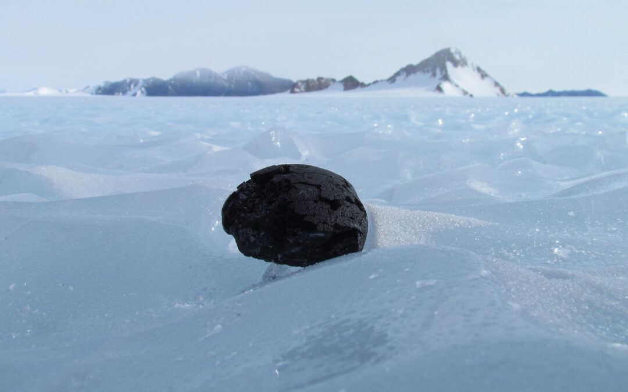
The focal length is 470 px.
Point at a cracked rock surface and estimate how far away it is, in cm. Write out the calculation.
Location: (295, 216)
Endpoints: (222, 212), (367, 219)
Size in the image = √((367 − 222)² + (219 − 212)²) = 145 px
Actual size ≈ 9.5 cm
Distance from the camera = focal length × actual size ÷ size in the image = 470 × 9.5 ÷ 145 = 30.8 cm
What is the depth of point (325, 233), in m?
0.305
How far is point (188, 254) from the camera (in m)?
0.311
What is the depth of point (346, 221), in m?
0.306
